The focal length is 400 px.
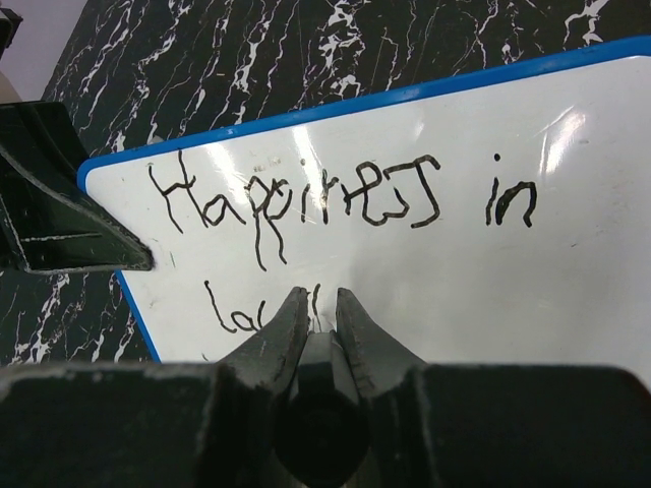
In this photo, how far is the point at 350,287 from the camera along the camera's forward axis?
0.202 meters

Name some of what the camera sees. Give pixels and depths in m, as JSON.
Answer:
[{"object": "dark marker", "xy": [329, 381], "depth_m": 0.070}]

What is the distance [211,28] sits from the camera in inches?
18.95

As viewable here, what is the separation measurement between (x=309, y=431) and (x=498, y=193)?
13.0 centimetres

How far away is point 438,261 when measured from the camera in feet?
0.592

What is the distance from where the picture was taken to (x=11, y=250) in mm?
242

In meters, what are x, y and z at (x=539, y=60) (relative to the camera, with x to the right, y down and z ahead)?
(0.074, -0.066, 0.139)

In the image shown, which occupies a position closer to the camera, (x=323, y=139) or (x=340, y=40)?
(x=323, y=139)

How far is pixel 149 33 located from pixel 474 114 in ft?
1.790

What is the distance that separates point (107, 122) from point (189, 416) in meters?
0.587

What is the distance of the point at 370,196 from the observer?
0.592 feet

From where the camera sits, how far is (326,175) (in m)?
0.184

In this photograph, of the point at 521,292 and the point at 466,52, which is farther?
the point at 466,52

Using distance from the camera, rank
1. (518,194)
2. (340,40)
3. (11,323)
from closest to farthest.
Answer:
(518,194), (340,40), (11,323)

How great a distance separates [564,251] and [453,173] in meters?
0.055

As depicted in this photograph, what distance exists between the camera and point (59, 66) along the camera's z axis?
61.5 cm

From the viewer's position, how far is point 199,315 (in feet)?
0.830

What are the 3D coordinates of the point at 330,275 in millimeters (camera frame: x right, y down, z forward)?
(0, 14, 204)
